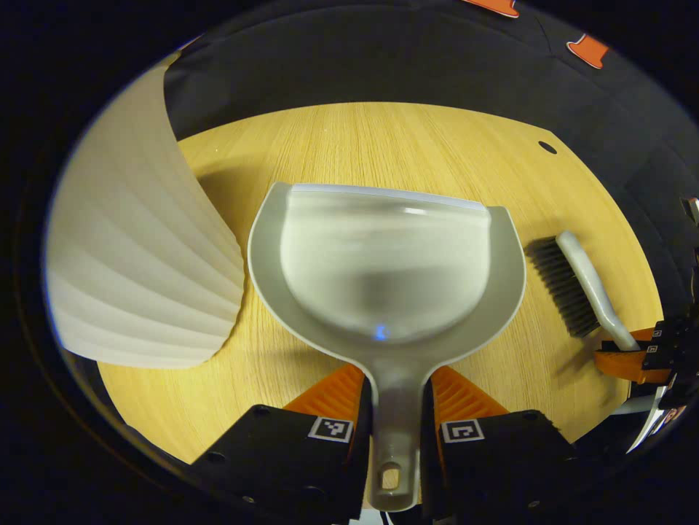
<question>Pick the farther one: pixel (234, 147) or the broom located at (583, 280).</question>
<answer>That's pixel (234, 147).</answer>
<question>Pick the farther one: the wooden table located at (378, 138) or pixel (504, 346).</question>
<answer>That's the wooden table located at (378, 138).</answer>
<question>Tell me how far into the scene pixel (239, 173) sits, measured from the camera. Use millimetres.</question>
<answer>About 308 millimetres from the camera.</answer>
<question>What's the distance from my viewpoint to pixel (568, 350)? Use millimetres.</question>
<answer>Around 148 millimetres.</answer>
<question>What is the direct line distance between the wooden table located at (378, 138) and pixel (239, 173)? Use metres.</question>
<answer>Somewhere around 0.224 metres.</answer>
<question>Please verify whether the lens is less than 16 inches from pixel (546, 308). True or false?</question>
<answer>True.</answer>
